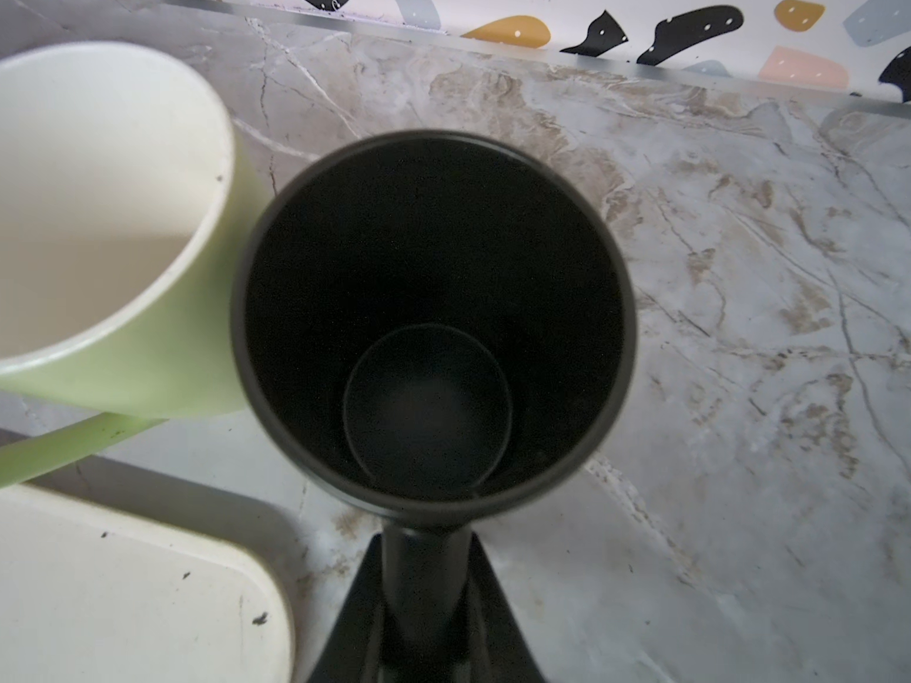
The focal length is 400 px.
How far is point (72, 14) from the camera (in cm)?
25.9
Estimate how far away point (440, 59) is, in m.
0.247
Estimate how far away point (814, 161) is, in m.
0.221
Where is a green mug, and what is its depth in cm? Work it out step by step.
Location: (51, 222)
Edges: (69, 44), (69, 462)
Size in pixels = 462 − 44 = 418 px
Actual size ≈ 11.4 cm
Depth = focal length × actual size ÷ size in pixels = 400 × 11.4 ÷ 418 = 10.9 cm
